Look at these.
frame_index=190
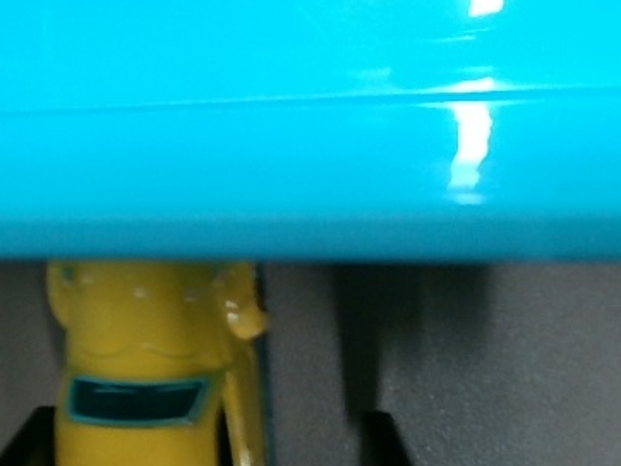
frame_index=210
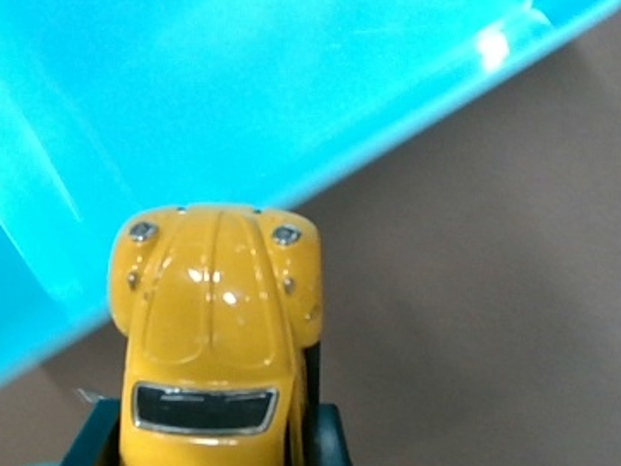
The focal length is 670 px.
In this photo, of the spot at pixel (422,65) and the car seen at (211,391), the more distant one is the spot at pixel (422,65).
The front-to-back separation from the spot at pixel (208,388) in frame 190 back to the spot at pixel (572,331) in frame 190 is 2.3cm.
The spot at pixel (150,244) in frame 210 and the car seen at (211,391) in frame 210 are 3.6cm apart.
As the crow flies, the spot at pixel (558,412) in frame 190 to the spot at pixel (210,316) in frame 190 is 8.7cm.
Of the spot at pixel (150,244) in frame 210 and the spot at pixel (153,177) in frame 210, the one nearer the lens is the spot at pixel (150,244) in frame 210.
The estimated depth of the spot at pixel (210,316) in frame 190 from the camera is 13.9cm.
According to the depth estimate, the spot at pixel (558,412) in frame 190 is 16.4cm from the camera.
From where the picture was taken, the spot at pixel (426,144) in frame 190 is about 13.2cm away.
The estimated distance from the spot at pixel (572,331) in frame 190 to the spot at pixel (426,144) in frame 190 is 6.1cm.
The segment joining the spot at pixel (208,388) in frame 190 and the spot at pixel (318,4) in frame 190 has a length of 8.7cm.
